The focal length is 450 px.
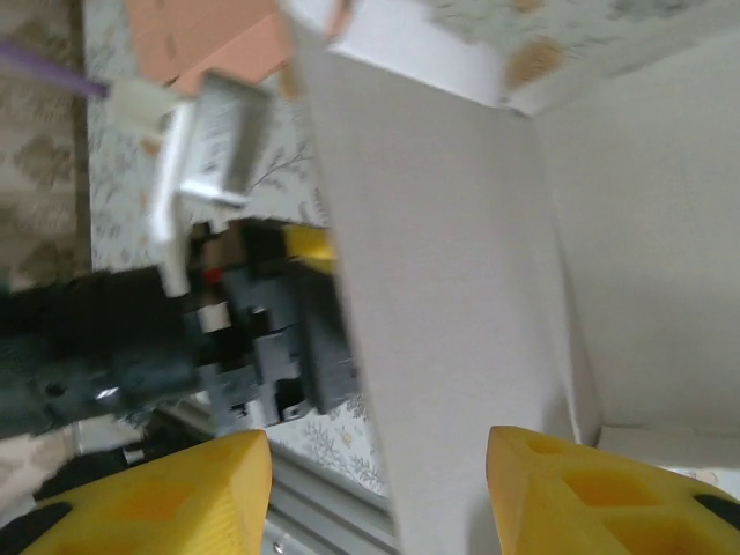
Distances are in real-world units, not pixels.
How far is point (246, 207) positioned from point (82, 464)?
0.269 m

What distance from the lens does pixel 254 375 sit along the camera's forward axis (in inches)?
6.13

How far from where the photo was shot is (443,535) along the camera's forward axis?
143 mm

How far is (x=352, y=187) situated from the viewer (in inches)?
5.52

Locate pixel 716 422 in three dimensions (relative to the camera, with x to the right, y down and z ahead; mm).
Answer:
(173, 73, 225)

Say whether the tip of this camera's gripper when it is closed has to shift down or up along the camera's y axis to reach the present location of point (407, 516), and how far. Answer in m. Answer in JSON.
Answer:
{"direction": "down", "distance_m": 0.035}

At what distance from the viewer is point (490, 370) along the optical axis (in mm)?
183

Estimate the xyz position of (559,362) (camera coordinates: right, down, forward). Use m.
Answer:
(0.096, 0.044, 0.233)

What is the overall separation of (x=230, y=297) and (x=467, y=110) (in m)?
0.136

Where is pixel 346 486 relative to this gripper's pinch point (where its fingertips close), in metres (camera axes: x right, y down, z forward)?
(-0.024, 0.139, 0.282)

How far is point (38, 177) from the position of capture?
593 millimetres

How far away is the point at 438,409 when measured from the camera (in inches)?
6.06

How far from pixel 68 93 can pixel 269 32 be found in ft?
1.381

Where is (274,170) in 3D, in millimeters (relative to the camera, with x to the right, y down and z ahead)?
(-84, -90, 381)

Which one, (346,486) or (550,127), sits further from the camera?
(346,486)

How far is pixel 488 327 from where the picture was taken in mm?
187

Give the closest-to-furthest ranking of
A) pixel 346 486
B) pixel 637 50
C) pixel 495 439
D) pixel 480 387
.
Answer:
pixel 495 439 < pixel 480 387 < pixel 637 50 < pixel 346 486

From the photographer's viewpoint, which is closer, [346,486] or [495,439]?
[495,439]

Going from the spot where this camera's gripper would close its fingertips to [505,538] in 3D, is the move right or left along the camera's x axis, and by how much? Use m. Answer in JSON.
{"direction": "right", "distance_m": 0.023}

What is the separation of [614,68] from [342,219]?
190 millimetres

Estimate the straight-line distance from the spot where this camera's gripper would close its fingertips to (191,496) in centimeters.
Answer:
3.9

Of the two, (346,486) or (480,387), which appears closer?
(480,387)

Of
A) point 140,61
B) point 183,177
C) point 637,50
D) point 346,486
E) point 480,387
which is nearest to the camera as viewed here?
point 183,177

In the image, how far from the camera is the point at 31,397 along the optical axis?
0.154 m

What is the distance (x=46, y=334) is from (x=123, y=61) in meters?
0.456

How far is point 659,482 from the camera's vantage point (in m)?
0.066

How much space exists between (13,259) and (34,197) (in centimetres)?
8.6
